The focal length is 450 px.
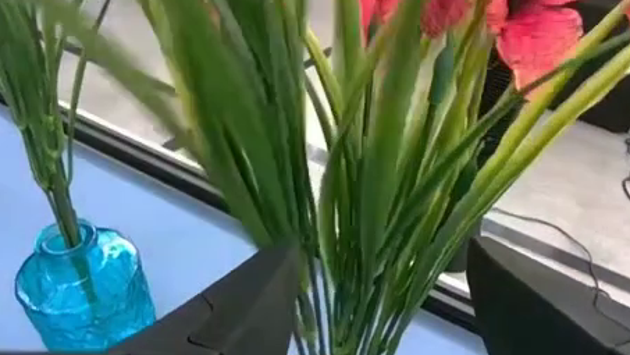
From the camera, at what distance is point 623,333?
0.193 feet

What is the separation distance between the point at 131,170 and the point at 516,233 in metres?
1.505

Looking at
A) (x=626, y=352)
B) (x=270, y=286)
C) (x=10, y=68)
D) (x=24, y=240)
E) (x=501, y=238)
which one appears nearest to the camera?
(x=626, y=352)

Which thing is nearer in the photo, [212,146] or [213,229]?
[212,146]

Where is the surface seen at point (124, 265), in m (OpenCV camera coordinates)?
(-0.108, 0.050, 0.264)

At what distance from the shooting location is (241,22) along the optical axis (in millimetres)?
102

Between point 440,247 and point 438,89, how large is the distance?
1.85 inches

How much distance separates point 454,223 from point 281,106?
5.7cm

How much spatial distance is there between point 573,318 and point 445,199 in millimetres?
60

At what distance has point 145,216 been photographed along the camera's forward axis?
0.412 meters

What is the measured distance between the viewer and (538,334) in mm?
73

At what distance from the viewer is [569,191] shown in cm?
183.7

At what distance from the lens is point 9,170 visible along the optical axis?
448 mm

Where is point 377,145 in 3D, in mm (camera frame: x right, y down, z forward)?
(15, -8, 110)

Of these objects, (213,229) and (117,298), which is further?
(213,229)

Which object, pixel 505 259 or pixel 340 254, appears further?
pixel 340 254

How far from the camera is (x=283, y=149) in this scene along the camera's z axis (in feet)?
0.372

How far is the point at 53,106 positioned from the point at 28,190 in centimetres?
25.1

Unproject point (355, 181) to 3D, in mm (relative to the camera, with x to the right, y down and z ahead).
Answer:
(11, 1, 118)

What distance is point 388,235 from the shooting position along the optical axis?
12.3 centimetres

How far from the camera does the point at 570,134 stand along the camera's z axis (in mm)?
2188

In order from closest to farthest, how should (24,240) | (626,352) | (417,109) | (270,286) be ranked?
(626,352), (270,286), (417,109), (24,240)
